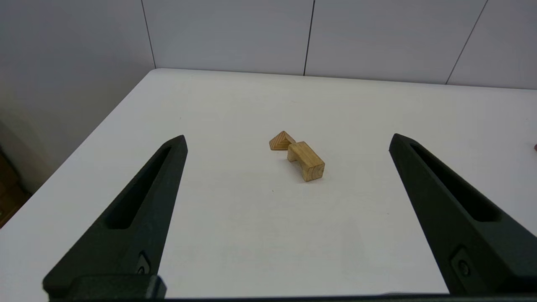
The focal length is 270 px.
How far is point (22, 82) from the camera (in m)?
0.751
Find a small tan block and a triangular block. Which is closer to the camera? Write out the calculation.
Small tan block: pixel (301, 153), depth ≈ 41.2 cm
Triangular block: pixel (282, 139), depth ≈ 46.6 cm
Comparison: 41.2 < 46.6
Closer to the camera: small tan block
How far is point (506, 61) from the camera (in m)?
0.704
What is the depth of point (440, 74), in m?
0.725
